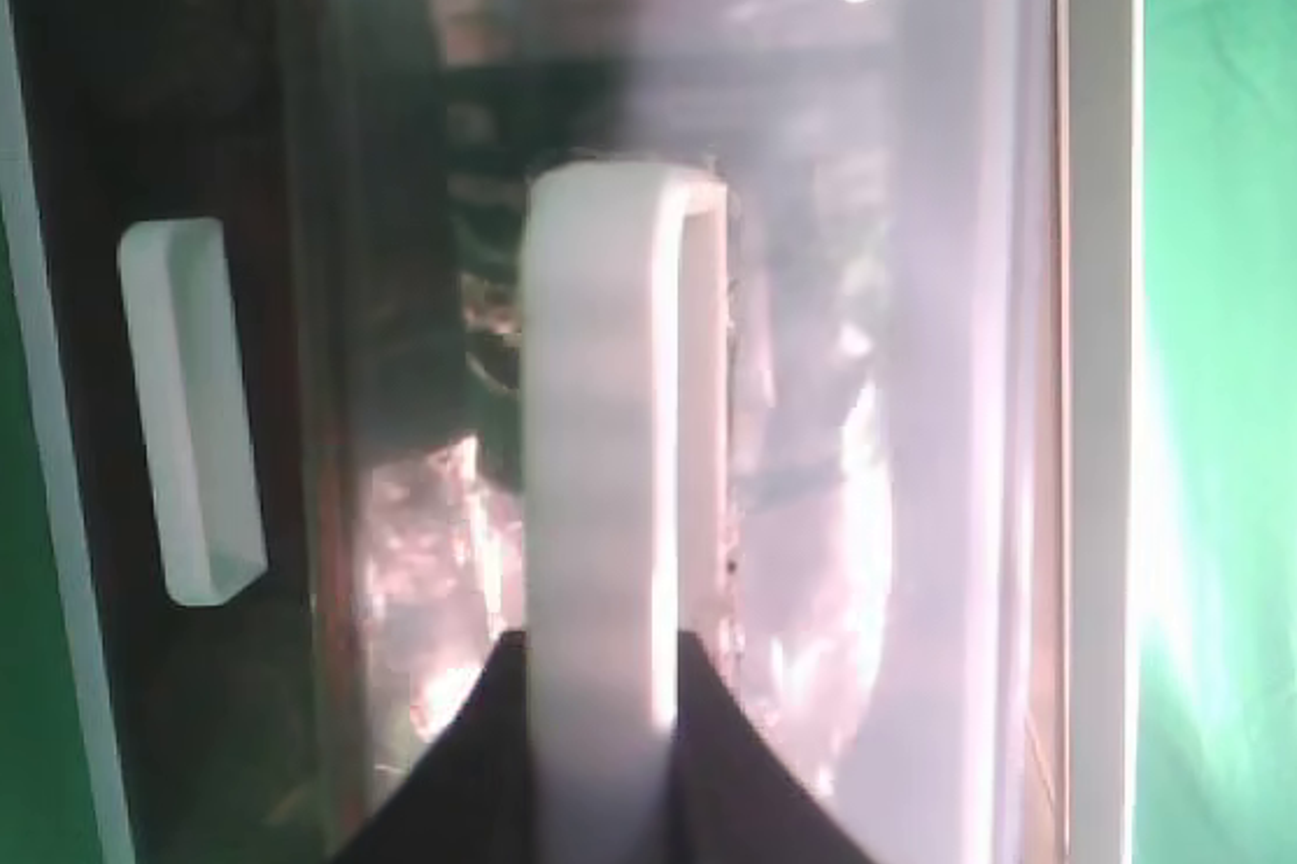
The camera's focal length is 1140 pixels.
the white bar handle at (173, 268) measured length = 10 cm
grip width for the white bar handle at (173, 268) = 3 cm
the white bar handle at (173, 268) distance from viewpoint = 30 cm
